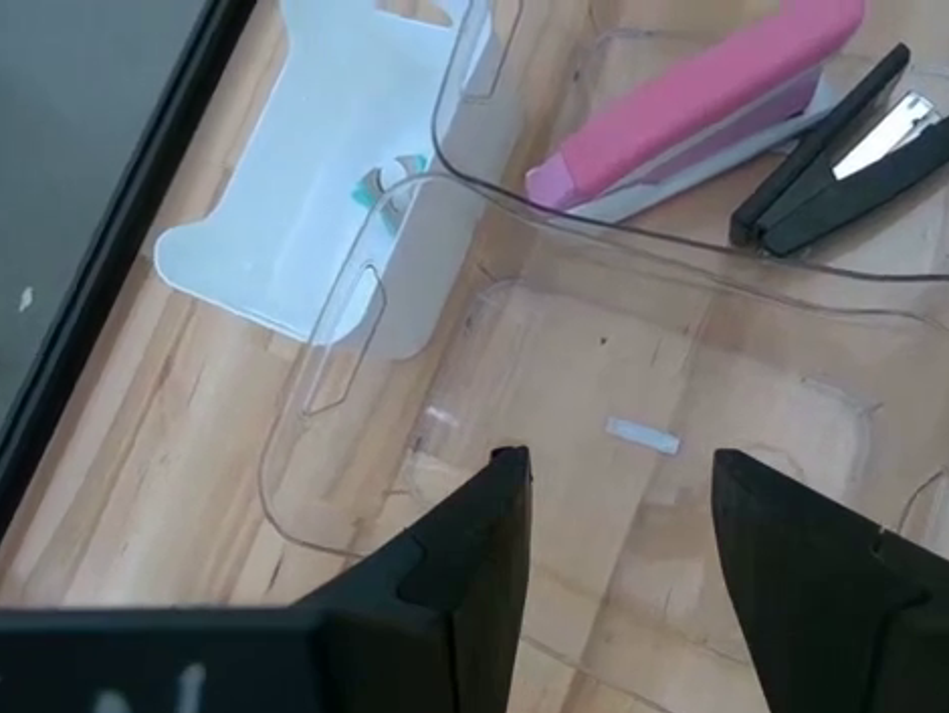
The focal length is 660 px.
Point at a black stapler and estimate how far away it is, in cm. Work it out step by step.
Pixel: (818, 192)
Opposite edges: (808, 132), (881, 207)
Span in pixels = sqrt((881 - 808)^2 + (207 - 132)^2) = 105 px
Real span: about 5.5 cm
Depth = focal length * real span / span in pixels = 660 * 5.5 / 105 = 34.6 cm
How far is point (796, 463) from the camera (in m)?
0.332
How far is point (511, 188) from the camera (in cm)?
39.8
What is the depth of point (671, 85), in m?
0.308
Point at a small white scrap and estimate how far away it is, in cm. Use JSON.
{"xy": [635, 433], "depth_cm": 35.3}
